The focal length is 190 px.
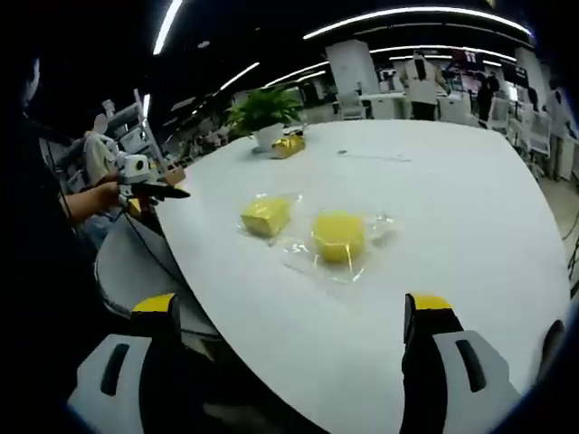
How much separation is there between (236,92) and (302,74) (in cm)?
194.2

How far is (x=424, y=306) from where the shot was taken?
0.073 meters

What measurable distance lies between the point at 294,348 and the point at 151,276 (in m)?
0.298

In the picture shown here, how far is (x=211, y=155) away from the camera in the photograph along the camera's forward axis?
165.3 cm

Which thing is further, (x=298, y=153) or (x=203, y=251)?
(x=298, y=153)

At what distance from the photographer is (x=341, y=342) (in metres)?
0.168

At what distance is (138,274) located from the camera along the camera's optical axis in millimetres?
254

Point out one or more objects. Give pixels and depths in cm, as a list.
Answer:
- potted plant (262, 110): 79.1 cm

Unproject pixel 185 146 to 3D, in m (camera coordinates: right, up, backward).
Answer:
(-2.824, 1.798, -4.330)

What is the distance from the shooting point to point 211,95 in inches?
167.95

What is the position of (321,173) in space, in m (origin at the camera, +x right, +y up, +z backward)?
(0.088, 0.117, -0.532)

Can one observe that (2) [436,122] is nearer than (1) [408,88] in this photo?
Yes

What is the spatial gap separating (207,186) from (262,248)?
59.8 cm

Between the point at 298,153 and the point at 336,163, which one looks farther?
the point at 298,153

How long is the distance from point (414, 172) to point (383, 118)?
9.399 feet

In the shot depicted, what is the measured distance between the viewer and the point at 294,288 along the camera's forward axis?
250mm

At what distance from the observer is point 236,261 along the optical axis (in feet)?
1.089

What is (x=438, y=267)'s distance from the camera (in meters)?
0.190
